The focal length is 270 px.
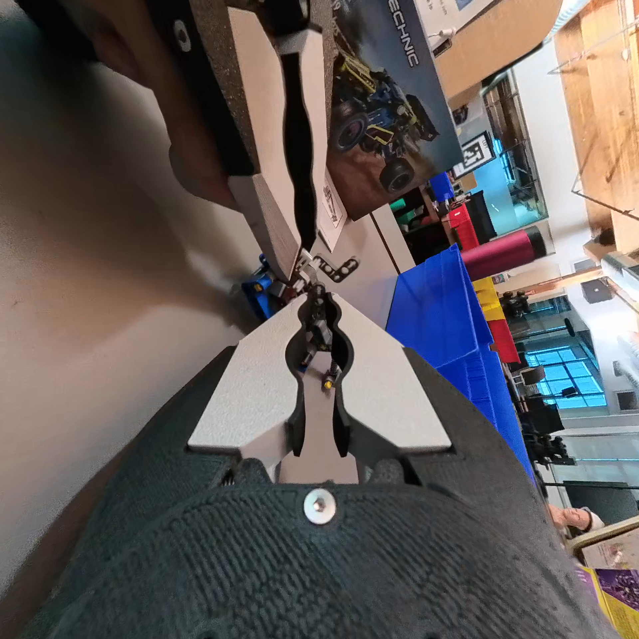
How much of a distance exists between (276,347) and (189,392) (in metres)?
0.030

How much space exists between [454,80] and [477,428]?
0.443 metres

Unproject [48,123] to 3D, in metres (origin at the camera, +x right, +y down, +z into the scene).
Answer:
(-0.111, -0.080, 0.110)

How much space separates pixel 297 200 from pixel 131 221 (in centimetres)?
8.1

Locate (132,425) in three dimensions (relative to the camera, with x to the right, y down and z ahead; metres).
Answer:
(-0.072, 0.041, 0.104)

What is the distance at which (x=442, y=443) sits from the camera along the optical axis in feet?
0.211

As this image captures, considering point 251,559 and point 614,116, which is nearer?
point 251,559

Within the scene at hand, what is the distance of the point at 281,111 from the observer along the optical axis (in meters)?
0.101

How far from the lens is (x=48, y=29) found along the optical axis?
114 millimetres

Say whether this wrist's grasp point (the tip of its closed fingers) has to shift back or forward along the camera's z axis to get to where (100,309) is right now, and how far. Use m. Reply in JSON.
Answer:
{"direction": "back", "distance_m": 0.047}

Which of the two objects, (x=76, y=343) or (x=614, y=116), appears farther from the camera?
(x=614, y=116)

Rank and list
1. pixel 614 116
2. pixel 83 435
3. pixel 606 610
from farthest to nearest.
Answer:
pixel 614 116 → pixel 606 610 → pixel 83 435

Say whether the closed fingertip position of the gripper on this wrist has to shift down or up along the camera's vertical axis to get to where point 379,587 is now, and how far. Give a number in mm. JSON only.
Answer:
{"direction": "down", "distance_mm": 55}

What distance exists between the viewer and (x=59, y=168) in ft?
0.355

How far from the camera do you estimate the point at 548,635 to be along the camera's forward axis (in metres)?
0.037

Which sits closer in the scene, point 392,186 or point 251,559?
point 251,559

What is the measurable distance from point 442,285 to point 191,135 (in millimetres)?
330

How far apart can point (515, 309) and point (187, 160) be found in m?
2.550

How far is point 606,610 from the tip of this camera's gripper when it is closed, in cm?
51.8

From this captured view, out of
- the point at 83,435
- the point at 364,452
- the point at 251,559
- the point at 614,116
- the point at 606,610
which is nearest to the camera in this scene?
the point at 251,559

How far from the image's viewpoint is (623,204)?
4648mm

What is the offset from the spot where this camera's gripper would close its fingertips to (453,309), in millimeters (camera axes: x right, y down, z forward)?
(144, 3, 137)

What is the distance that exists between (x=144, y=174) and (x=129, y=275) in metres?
0.059

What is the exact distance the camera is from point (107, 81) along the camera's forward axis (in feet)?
0.447

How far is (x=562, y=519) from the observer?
7.428 ft

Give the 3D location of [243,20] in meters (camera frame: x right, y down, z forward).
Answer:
(-0.022, -0.087, 0.078)

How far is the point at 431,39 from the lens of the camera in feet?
1.044
